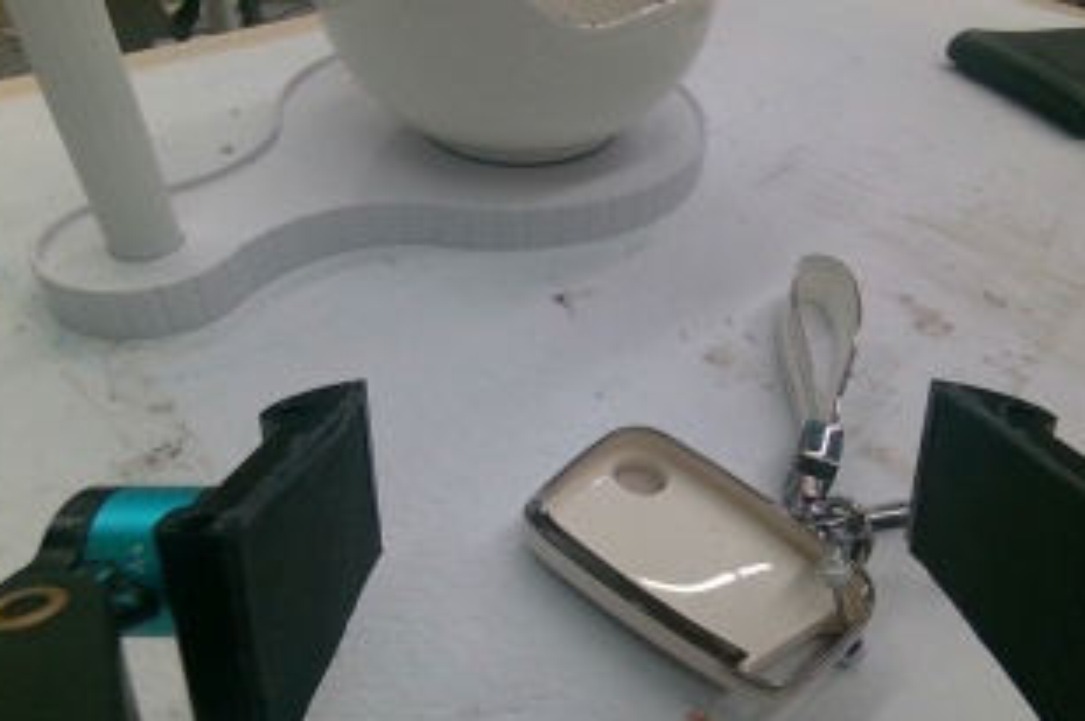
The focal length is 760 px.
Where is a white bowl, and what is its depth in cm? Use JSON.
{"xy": [519, 78], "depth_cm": 22.1}
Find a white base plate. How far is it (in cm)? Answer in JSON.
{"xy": [344, 183], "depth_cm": 24.9}
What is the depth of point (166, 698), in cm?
13.8
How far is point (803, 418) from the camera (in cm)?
20.2
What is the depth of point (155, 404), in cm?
19.1
